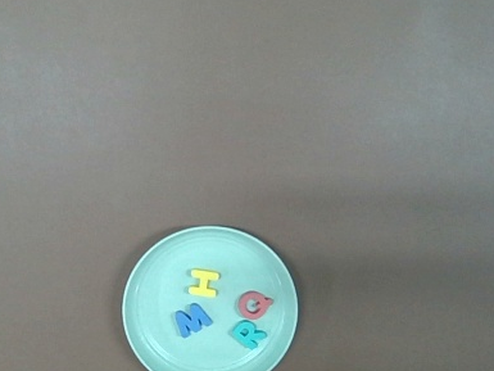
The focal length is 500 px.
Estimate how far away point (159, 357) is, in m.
0.59
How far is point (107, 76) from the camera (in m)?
0.55
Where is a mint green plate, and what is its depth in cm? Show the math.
Pixel: (205, 362)
Edge pixels: (123, 310), (297, 310)
Apparent size = 297 - 123 = 174 px
Real size: about 19.8 cm
Depth = focal length * real size / apparent size = 500 * 19.8 / 174 = 56.9 cm
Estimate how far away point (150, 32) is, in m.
0.55
